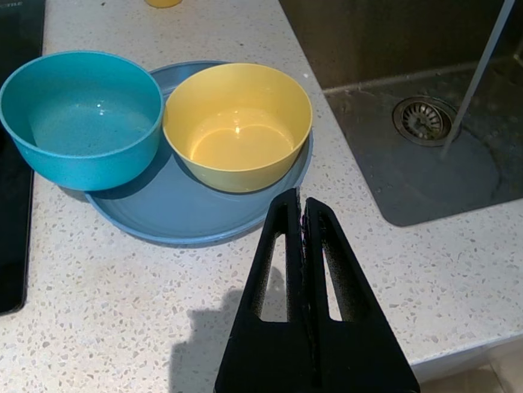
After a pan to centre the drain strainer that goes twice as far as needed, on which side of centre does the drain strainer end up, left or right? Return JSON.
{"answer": "left"}

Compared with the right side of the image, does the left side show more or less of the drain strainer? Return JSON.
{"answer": "less"}

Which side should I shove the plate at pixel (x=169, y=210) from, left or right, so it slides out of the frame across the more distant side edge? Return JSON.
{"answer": "left"}

